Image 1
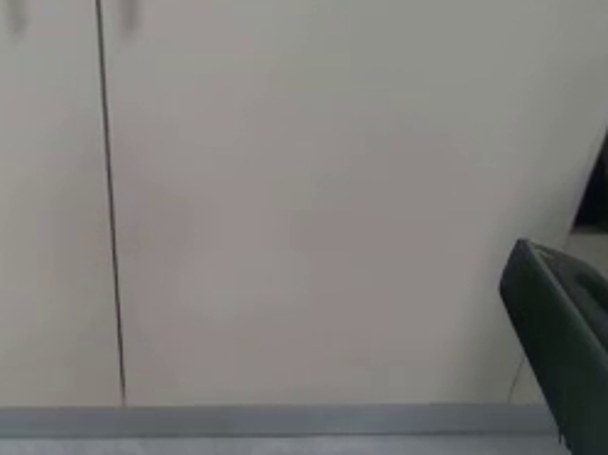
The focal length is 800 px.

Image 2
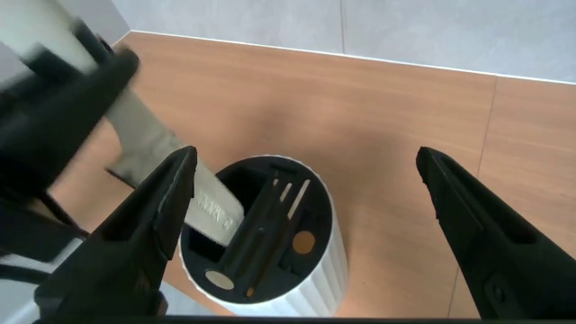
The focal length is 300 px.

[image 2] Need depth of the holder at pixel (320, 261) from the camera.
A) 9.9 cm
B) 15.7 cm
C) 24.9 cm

C

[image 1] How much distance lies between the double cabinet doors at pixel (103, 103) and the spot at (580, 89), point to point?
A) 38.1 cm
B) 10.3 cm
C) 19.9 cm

A

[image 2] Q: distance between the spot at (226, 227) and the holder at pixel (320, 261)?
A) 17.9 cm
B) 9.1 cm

B

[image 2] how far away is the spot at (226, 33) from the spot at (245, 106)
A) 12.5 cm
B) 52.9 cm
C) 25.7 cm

C

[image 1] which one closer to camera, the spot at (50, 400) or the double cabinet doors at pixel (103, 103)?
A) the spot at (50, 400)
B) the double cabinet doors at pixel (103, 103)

B

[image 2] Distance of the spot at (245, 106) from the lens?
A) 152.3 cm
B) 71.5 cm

B

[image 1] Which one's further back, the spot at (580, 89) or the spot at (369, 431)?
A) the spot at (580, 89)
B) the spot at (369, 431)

B

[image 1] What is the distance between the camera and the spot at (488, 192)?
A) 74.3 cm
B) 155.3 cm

A

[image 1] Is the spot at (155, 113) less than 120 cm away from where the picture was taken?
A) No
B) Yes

B

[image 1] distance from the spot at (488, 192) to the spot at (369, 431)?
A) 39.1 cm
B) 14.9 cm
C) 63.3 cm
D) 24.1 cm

A

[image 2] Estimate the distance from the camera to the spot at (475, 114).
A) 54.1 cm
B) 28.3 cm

A

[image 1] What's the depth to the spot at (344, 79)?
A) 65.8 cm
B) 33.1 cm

A

